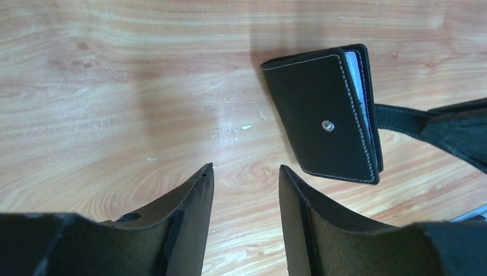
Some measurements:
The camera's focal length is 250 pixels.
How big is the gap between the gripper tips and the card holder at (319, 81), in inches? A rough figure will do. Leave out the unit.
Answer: 3
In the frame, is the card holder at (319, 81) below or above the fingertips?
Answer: above
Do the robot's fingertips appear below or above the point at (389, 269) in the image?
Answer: above
